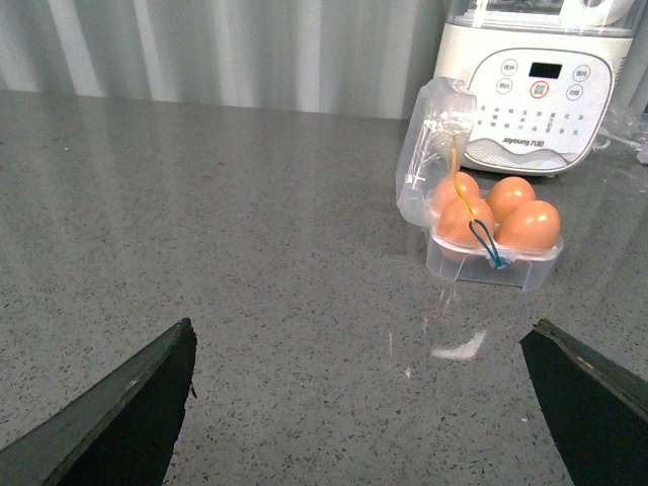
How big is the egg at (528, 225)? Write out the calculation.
Physical span ≈ 4.0 cm
Edge pixels: (506, 216), (557, 237)
Span in the image = √((557 - 506)² + (237 - 216)²) = 55 px
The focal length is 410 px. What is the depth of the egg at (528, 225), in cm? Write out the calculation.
Distance = focal length · physical span / span in the image = 410 · 4.0 / 55 = 29.8 cm
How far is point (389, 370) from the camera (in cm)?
24.9
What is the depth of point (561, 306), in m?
0.309
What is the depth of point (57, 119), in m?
0.644
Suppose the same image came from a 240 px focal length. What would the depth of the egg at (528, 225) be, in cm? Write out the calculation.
Distance = focal length · physical span / span in the image = 240 · 4.0 / 55 = 17.5 cm
